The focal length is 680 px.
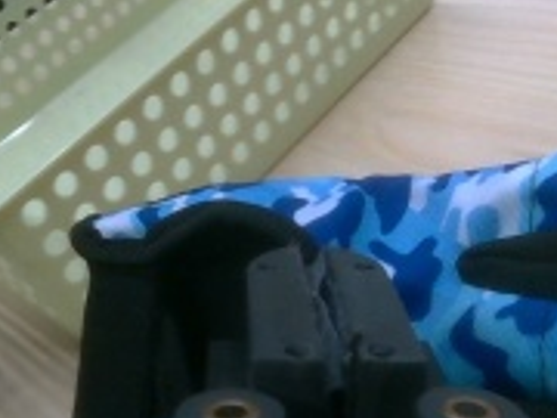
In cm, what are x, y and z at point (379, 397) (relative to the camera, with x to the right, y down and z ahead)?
(1.1, 2.1, 7.5)

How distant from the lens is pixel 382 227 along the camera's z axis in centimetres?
13.6

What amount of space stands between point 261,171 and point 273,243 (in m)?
0.189

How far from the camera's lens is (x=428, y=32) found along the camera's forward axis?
1.206 feet

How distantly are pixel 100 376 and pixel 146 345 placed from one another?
0.013m

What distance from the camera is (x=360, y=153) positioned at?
311 mm

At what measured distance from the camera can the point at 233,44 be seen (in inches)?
10.88

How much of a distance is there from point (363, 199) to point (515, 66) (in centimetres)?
21.9

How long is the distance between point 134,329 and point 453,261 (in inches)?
2.42

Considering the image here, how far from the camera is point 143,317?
12.8 cm

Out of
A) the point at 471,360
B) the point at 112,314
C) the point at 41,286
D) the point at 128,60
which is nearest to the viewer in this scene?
the point at 471,360

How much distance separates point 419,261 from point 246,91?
0.176 meters

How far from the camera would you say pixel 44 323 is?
0.290 metres

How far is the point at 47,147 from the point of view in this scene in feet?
1.304

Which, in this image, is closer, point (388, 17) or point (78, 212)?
point (78, 212)

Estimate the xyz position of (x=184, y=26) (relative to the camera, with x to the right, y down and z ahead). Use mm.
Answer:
(-64, -121, 457)

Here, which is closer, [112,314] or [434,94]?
[112,314]

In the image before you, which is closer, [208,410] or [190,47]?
[208,410]

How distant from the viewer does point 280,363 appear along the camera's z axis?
2.97 inches

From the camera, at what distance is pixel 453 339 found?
0.114 metres

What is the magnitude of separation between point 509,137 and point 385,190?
171mm

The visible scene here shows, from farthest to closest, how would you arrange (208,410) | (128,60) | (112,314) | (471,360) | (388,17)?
(128,60) > (388,17) > (112,314) > (471,360) > (208,410)

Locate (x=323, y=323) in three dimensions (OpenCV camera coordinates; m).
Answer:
(0.006, 0.016, 0.093)
